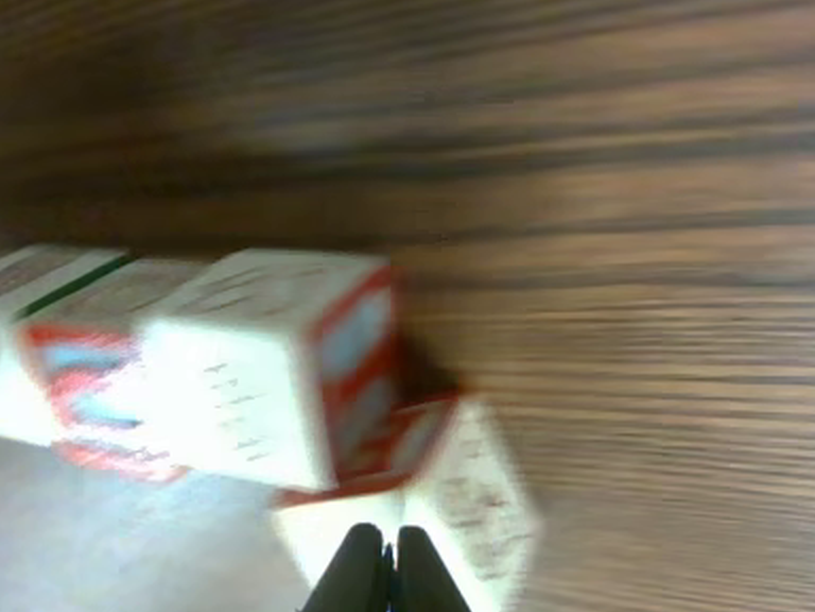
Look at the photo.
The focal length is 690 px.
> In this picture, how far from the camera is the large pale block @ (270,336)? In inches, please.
about 3.9 in
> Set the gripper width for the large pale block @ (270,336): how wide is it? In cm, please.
about 4.1 cm
